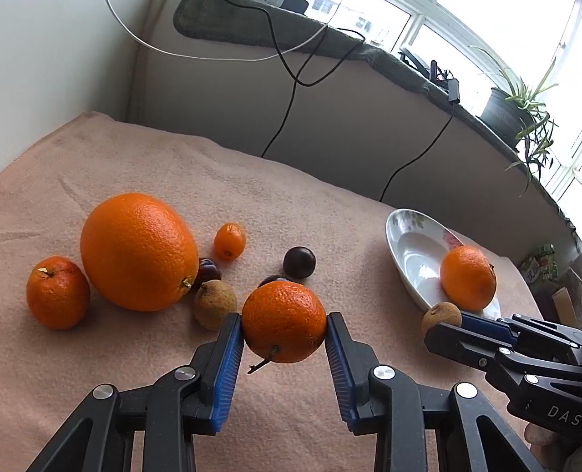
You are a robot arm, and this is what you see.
Prompt: Camera distance of the spot at pixel x=413, y=53? [centimeters]
Response: 61.5

Prompt: Camera distance of the spot at pixel x=200, y=310? [centimeters]
Response: 14.9

Prompt: Camera distance of the spot at pixel x=136, y=62? [centimeters]
Response: 34.7

Prompt: Camera distance of the spot at pixel x=131, y=350? [centimeters]
Response: 12.5

Prompt: Camera distance of the spot at pixel x=399, y=204? [centimeters]
Response: 54.7

Prompt: Camera distance of the spot at pixel x=239, y=95? [centimeters]
Response: 40.0

Prompt: How far back from the lens is the spot at pixel x=312, y=335? [centimeters]
Response: 10.7

Prompt: Compute the norm of the vector from the spot at pixel x=136, y=62 to the spot at pixel x=312, y=335. [centimeters]
Response: 49.0

